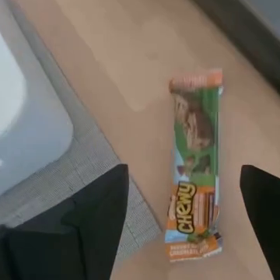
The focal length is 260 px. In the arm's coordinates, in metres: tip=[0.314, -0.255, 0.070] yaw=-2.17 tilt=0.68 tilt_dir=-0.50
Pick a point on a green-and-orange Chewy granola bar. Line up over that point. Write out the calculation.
Green-and-orange Chewy granola bar: pixel (195, 183)
Spot straight below the gripper: (183, 199)
Gap right in the image ≈ 0.009 m
Gap up in the image ≈ 0.011 m
Image right, in the arm's axes = (cos(yaw), sin(yaw)) = (cos(-2.17), sin(-2.17)) = (-0.564, -0.826)
Image up, in the arm's axes = (-sin(yaw), cos(yaw)) = (0.826, -0.564)
Move = gap right × image right + gap up × image up = 0.009 × (-0.564, -0.826) + 0.011 × (0.826, -0.564) = (0.004, -0.014) m
Goal = tip + move = (0.314, -0.255) + (0.004, -0.014) = (0.318, -0.269) m
Length of the move = √(0.004² + (-0.014)²) = 0.015 m
Lined up before the move (within 0.02 m)? 0.015 < 0.02, so yes
